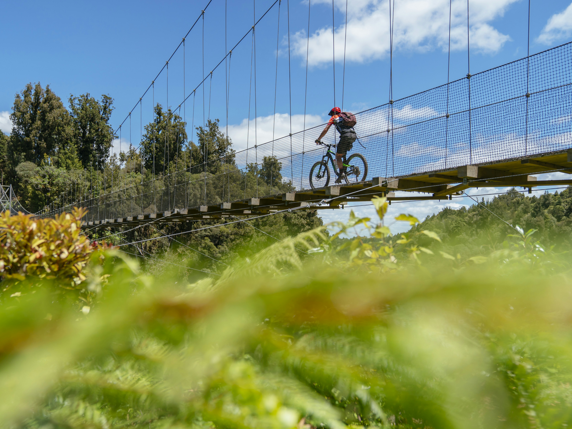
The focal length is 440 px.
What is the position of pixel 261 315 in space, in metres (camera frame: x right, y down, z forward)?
(-0.03, 0.13, 0.55)

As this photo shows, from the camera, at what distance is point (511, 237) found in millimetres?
1089

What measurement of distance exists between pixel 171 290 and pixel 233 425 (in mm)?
292

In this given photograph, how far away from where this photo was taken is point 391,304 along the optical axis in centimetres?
52

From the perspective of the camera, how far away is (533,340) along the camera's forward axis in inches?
19.4

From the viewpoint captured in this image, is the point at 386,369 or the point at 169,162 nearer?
the point at 386,369

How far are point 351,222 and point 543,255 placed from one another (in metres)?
0.58

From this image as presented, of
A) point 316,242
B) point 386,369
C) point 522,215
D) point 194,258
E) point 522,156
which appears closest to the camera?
point 386,369

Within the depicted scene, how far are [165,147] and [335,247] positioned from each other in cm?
2803

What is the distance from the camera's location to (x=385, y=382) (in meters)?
0.49

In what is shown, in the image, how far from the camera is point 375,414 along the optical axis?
504 millimetres

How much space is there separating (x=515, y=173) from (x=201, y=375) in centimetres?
629

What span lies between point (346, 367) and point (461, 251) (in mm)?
372

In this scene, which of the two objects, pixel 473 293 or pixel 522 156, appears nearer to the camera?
pixel 473 293

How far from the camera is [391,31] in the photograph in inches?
412

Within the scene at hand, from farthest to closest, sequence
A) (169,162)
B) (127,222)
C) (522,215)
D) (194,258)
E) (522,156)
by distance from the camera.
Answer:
(169,162), (127,222), (522,156), (522,215), (194,258)

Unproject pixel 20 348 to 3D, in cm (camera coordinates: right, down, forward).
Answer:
(-31, 16, 51)

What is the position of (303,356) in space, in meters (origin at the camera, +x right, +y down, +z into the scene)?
(0.02, 0.17, 0.51)

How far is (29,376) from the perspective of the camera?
1.59 feet

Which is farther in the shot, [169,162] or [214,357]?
[169,162]

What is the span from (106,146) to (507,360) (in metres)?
41.0

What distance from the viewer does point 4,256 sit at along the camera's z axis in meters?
1.34

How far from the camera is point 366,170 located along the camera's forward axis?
23.0ft
